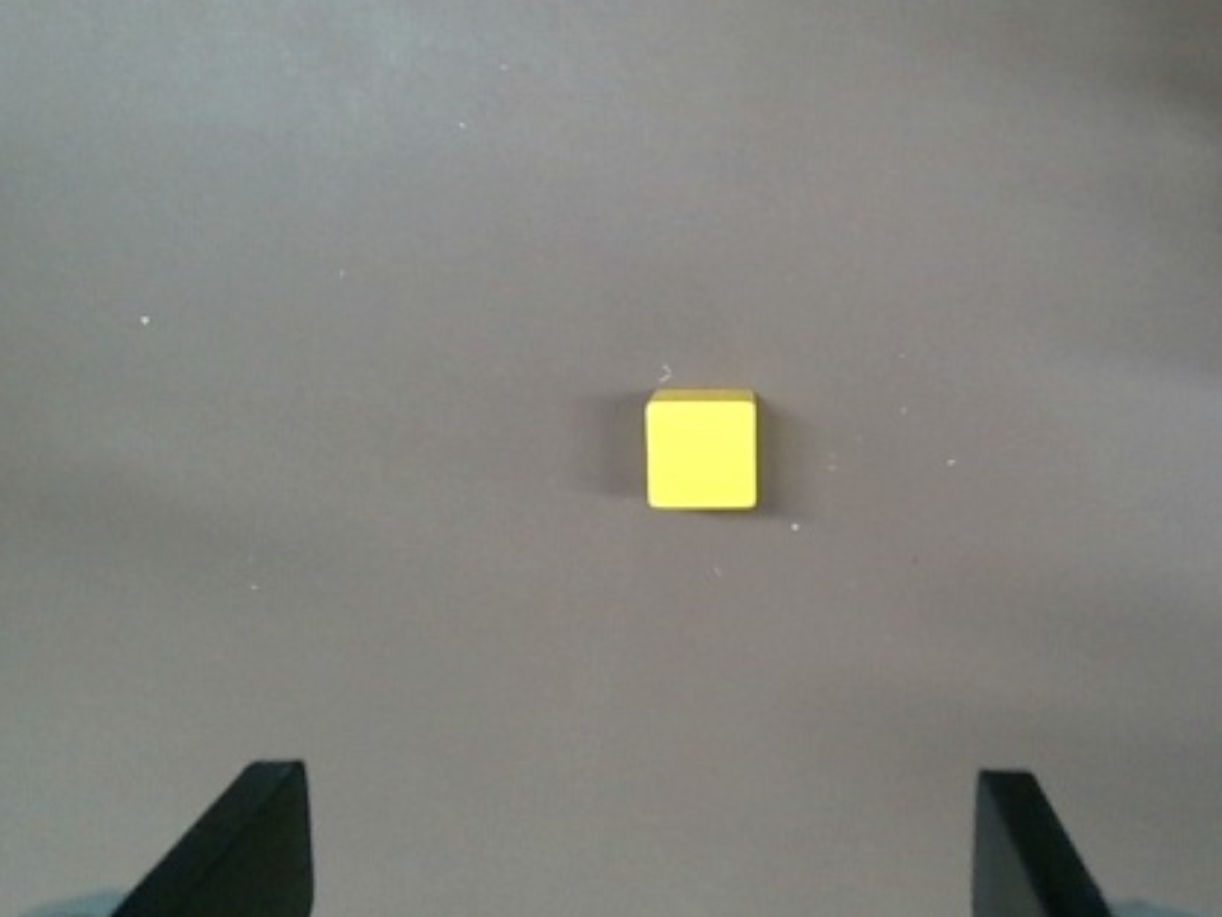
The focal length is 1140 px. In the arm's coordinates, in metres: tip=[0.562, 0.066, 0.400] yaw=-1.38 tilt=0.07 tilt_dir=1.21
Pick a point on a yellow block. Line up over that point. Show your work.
Yellow block: pixel (698, 452)
Spot straight below the gripper: (741, 453)
Error right in the picture ≈ -0.019 m
Error up in the picture ≈ 0.001 m
Picture right, in the arm's axes = (cos(yaw), sin(yaw)) = (cos(-1.38), sin(-1.38)) = (0.190, -0.982)
Picture up, in the arm's axes = (-sin(yaw), cos(yaw)) = (0.982, 0.190)
Move = error right · picture right + error up · picture up = -0.019 · (0.190, -0.982) + 0.001 · (0.982, 0.190) = (-0.003, 0.019) m
New position = tip + move = (0.562, 0.066) + (-0.003, 0.019) = (0.559, 0.085) m
Length of the move = √((-0.003)² + 0.019²) = 0.019 m
Lined up before moving (within 0.02 m)? 0.019 < 0.02, so yes
